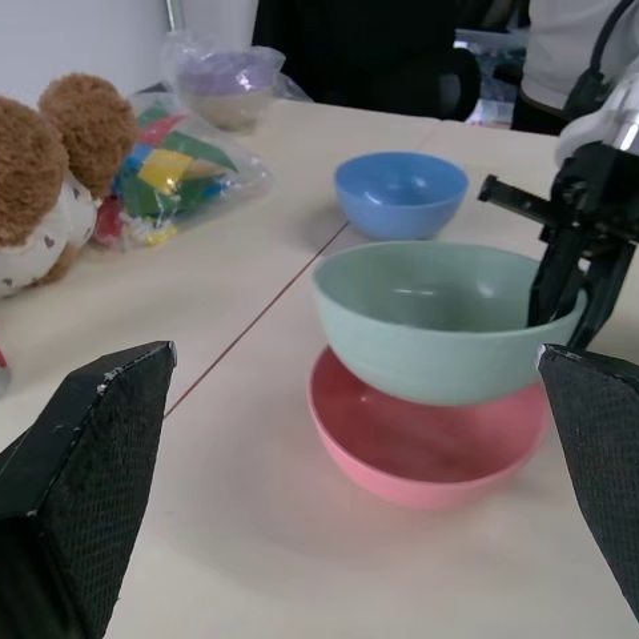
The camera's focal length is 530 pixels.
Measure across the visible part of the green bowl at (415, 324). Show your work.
Physical size ≈ 11.4 cm
Opposite edges: (322, 324), (575, 324)
Size in pixels = 575 - 322 = 253 px
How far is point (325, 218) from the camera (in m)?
0.52
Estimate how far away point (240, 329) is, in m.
0.39
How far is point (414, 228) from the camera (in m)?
0.45
